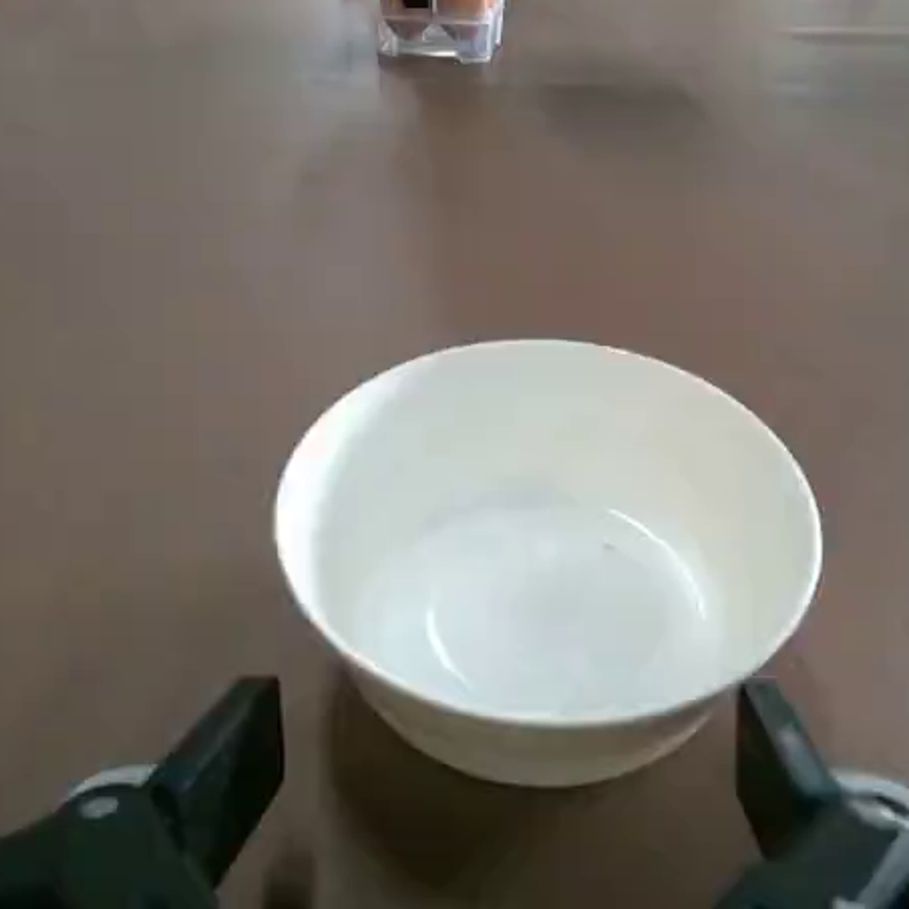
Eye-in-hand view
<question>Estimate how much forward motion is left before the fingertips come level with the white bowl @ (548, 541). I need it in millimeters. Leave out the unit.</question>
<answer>54</answer>
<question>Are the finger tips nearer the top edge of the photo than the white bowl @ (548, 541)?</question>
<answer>no</answer>
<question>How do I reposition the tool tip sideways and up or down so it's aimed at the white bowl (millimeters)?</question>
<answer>6 to the right, then 16 up</answer>
